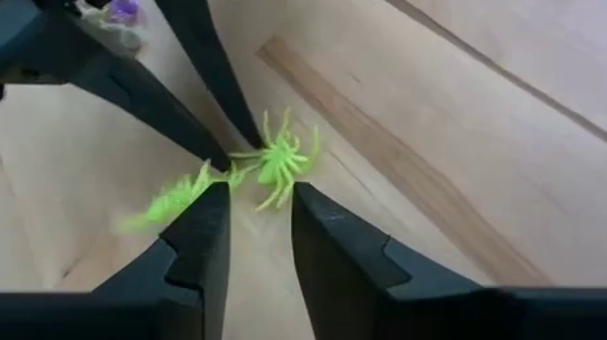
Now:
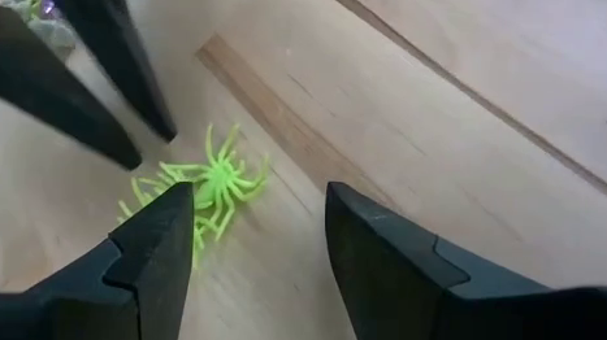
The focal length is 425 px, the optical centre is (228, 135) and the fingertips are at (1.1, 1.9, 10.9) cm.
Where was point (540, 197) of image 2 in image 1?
[584, 172]
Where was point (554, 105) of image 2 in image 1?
[596, 91]
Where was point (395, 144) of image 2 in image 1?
[447, 130]
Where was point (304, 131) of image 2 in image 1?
[360, 118]
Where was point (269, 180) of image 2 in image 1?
[324, 157]
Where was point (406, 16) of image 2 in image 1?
[454, 15]
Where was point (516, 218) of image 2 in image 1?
[562, 191]
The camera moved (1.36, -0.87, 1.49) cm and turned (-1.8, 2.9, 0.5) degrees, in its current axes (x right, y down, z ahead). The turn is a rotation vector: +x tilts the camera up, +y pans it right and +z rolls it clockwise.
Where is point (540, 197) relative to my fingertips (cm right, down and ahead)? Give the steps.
Same point in image 1: (584, 172)
Lens distortion: small
With the camera's turn undone = (584, 172) rotated by (1.8, -2.9, -0.5) degrees = (548, 154)
Disparity in y = 154 − 197 = -43 px
Pixels from centre = 154 − 135 = 19 px
Depth = (focal length × move down − pixels from centre × move ahead) ÷ disparity = (425 × (-0.87) − 19 × 1.49) ÷ (-43) = (-369.75 − 28.31) ÷ (-43) = -398.06 ÷ (-43) = 9.3 cm
Right of the camera = (x − centre x) × depth ÷ focal length = (540 − 228) × 9.3 ÷ 425 = 6.8 cm
Down from the camera = (y − centre y) × depth ÷ focal length = (197 − 135) × 9.3 ÷ 425 = 1.4 cm
Offset = (right, down, depth) − fingertips = (6.8, 1.4, 9.3) − (1.1, 1.9, 10.9) = (5.7, -0.5, -1.6) cm
Would closing now pinch that exact spot? no
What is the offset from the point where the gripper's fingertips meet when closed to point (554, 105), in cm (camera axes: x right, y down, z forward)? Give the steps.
Same point in image 1: (596, 91)
Lens distortion: small
With the camera's turn undone = (596, 91) rotated by (1.8, -2.9, -0.5) degrees = (561, 77)
Disparity in y = 77 − 105 = -28 px
Pixels from centre = 77 − 135 = -58 px
Depth = (focal length × move down − pixels from centre × move ahead) ÷ disparity = (425 × (-0.87) − (-58) × 1.49) ÷ (-28) = (-369.75 − (-86.42)) ÷ (-28) = -283.33 ÷ (-28) = 10.1 cm
Right of the camera ≈ 7.9 cm
Down from the camera ≈ -0.7 cm
Offset = (right, down, depth) − fingertips = (7.9, -0.7, 10.1) − (1.1, 1.9, 10.9) = (6.8, -2.6, -0.8) cm
Would closing now pinch that exact spot? no
